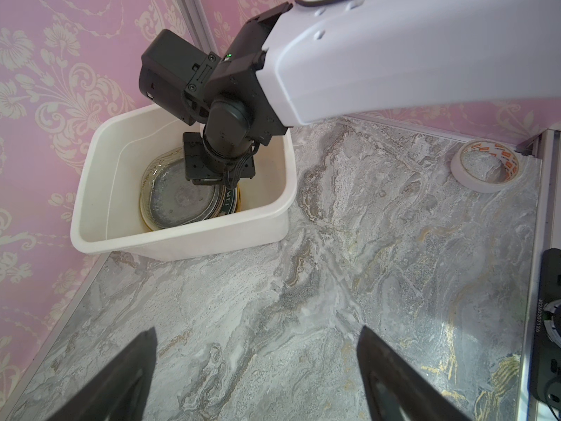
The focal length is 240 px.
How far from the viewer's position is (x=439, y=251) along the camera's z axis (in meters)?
0.421

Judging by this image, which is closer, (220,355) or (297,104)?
(297,104)

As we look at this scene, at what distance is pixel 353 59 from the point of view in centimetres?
12.9

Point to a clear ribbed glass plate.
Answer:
[177,197]

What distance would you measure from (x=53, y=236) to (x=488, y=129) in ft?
2.837

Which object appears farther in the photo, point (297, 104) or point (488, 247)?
point (488, 247)

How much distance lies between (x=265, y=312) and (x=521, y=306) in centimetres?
37.6

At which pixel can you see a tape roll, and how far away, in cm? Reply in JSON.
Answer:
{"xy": [485, 165], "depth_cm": 45.6}

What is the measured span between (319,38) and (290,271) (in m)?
0.355

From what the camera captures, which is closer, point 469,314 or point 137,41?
point 469,314

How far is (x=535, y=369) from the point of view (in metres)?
0.354

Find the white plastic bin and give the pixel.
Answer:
[194, 237]

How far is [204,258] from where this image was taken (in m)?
0.461

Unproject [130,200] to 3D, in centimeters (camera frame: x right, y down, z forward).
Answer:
(-28.8, -1.8, 42.4)

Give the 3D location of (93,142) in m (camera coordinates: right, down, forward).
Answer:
(-0.320, -0.108, 0.369)

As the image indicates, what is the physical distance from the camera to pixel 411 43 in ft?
0.373

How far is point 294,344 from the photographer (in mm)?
391

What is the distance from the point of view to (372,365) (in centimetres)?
8.7

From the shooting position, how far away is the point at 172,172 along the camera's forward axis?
469 millimetres

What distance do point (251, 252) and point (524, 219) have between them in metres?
0.455
